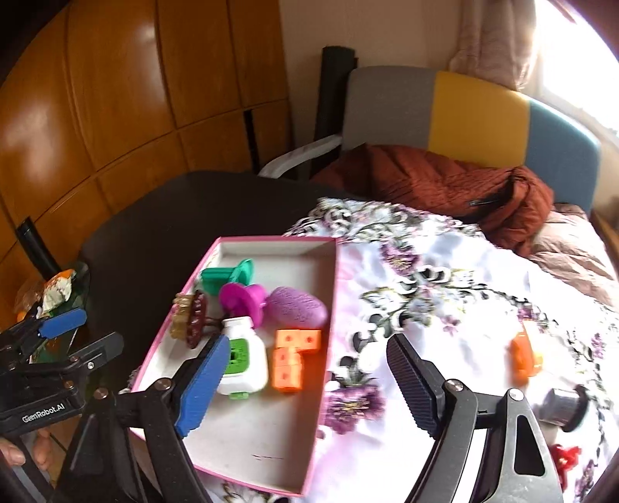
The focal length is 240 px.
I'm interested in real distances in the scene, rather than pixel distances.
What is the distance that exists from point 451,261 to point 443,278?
42mm

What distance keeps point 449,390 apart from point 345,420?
5.89 inches

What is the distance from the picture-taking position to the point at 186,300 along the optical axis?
8.87 inches

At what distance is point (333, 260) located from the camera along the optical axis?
0.318m

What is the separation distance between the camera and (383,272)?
30.3 centimetres

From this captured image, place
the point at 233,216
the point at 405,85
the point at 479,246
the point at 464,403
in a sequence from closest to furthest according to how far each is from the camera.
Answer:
the point at 464,403
the point at 479,246
the point at 233,216
the point at 405,85

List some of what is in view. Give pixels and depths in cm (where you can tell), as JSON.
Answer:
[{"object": "floral cloth", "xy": [445, 294], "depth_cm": 26.6}, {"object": "grey cylinder", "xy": [563, 404]}]

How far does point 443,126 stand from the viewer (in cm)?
63.6

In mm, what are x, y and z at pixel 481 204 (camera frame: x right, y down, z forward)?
(455, -172, 482)

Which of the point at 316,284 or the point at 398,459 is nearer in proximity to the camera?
the point at 398,459

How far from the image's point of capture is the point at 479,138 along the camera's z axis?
572 mm

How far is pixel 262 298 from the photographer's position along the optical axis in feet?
0.831

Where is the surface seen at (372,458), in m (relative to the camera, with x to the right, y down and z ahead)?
(0.055, 0.160, 0.150)

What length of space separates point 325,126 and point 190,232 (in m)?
0.890

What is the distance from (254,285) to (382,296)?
0.497ft

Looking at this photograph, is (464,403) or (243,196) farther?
(243,196)

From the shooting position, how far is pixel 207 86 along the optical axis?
757 mm

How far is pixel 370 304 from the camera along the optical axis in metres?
0.269
